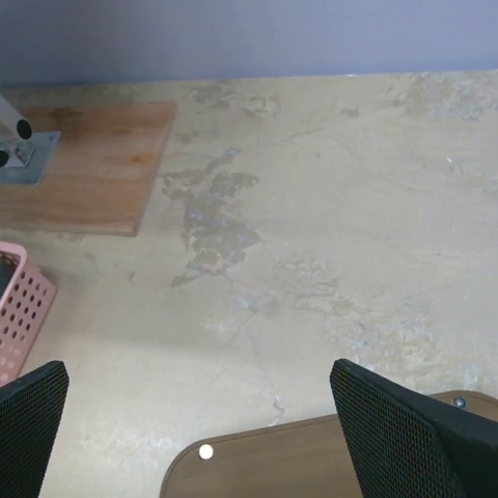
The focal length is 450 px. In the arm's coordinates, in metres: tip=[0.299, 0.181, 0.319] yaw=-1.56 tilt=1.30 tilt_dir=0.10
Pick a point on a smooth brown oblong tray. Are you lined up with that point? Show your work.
Smooth brown oblong tray: at (284, 461)
Where the gripper would land, going straight down: (292, 465)
Error right in the image: about -0.006 m
Error up in the image: about 0.003 m
Image right, in the arm's axes = (cos(yaw), sin(yaw)) = (cos(-1.56), sin(-1.56)) = (0.011, -1.000)
Image up, in the arm's axes = (-sin(yaw), cos(yaw)) = (1.000, 0.011)
Move = error right * image right + error up * image up = -0.006 * (0.011, -1.000) + 0.003 * (1.000, 0.011) = (0.003, 0.006) m
Target = tip + move = (0.299, 0.181) + (0.003, 0.006) = (0.302, 0.187) m
Length of the move = sqrt(0.003^2 + 0.006^2) = 0.007 m
Lined up (within 0.02 m)? 0.007 < 0.02, so yes
